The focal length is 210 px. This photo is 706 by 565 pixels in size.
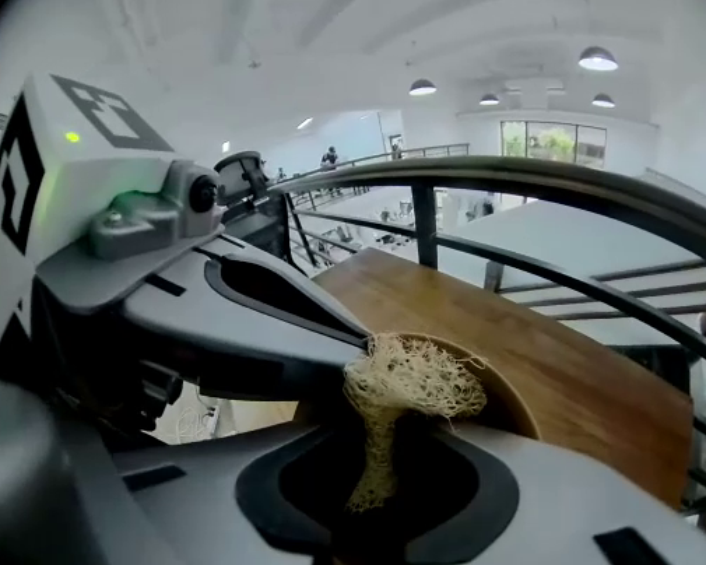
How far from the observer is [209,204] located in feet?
0.31

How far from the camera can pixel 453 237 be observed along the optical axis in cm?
60.0

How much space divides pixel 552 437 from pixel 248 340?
0.38m

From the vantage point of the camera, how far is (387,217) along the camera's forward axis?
16.339 ft

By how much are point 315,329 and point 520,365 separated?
37.1 cm

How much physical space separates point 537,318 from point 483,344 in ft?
0.48

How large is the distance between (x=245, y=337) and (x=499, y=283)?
2467mm

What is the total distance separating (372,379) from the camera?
0.09 meters

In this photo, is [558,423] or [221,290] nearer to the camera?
[221,290]

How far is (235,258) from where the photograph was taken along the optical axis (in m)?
0.10

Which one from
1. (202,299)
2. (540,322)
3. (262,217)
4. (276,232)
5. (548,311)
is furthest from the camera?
(548,311)

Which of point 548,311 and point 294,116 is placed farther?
point 294,116

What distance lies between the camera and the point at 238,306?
75 mm

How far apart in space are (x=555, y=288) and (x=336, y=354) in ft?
7.59

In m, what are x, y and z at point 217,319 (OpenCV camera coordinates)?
(-0.047, 0.012, 0.066)

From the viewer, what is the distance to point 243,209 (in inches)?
32.94

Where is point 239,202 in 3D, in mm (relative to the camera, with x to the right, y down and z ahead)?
(-472, -337, 819)

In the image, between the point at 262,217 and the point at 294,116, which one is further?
the point at 294,116

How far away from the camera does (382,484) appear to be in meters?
0.08

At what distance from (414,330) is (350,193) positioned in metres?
5.50

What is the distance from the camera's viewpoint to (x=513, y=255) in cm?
43.9

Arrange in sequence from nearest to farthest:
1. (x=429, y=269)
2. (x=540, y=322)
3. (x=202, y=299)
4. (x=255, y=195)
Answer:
1. (x=202, y=299)
2. (x=540, y=322)
3. (x=429, y=269)
4. (x=255, y=195)

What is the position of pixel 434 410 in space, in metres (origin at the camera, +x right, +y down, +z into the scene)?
(0.033, 0.054, 0.074)
